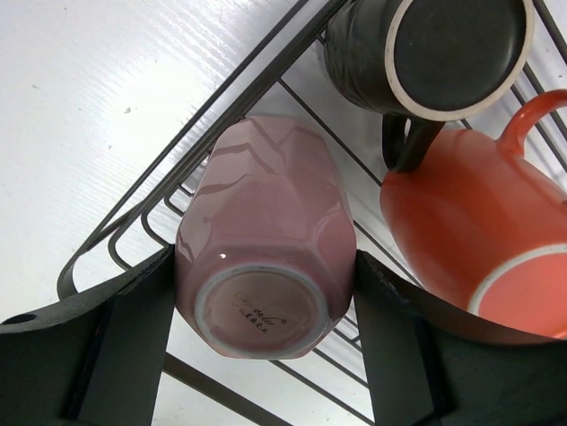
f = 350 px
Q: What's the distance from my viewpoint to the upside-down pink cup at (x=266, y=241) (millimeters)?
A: 113 mm
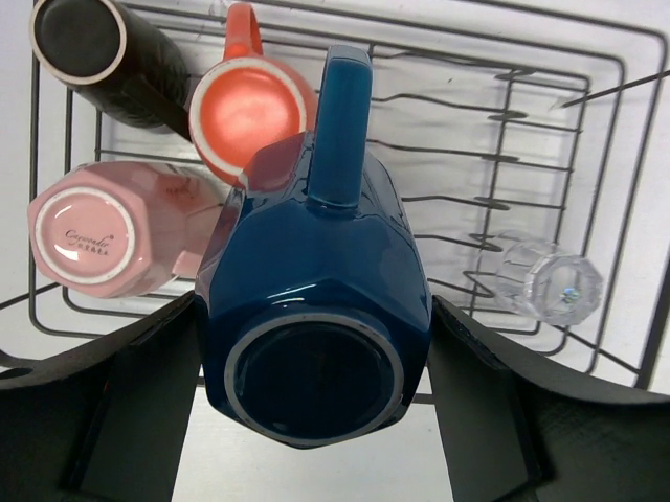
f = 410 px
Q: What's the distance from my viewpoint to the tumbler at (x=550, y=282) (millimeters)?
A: 263 mm
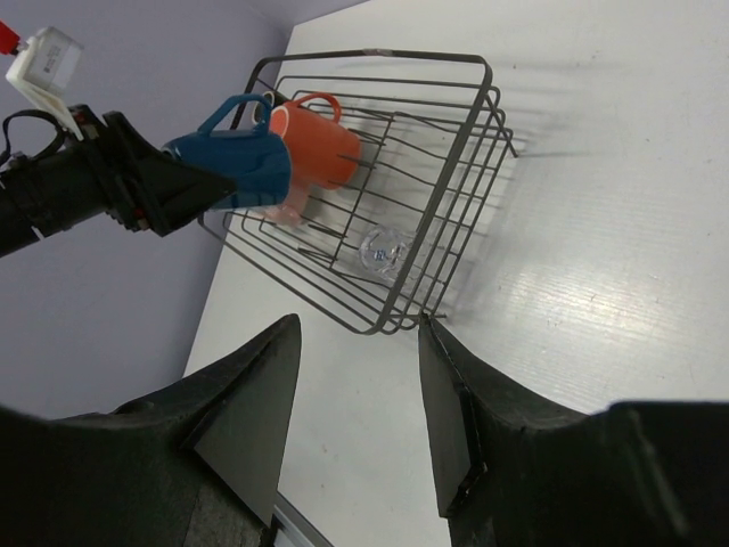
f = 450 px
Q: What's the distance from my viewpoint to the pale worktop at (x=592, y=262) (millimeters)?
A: 371 mm
